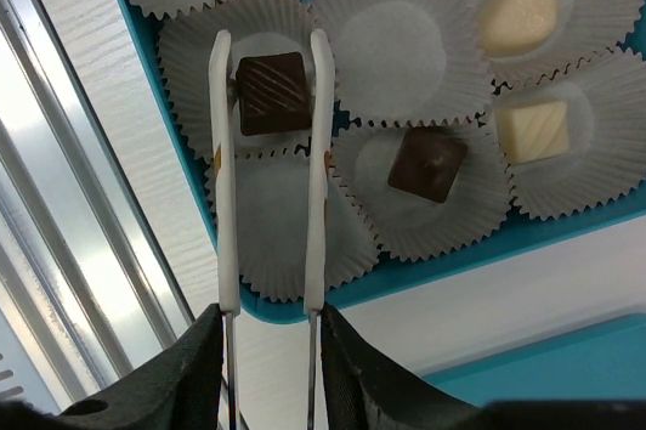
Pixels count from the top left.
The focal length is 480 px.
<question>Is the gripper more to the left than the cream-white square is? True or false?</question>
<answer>True</answer>
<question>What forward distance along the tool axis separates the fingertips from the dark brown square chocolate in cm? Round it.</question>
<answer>7</answer>
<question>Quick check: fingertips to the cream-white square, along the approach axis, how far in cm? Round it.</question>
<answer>9</answer>
